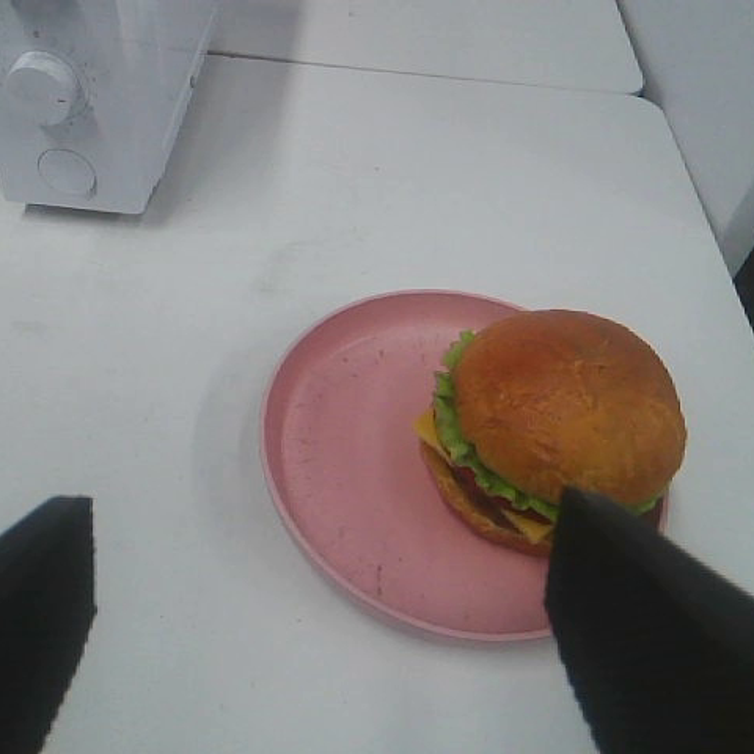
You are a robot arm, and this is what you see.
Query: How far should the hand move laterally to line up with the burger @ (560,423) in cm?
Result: right by 10.2 cm
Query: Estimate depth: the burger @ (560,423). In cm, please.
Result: 32.7 cm
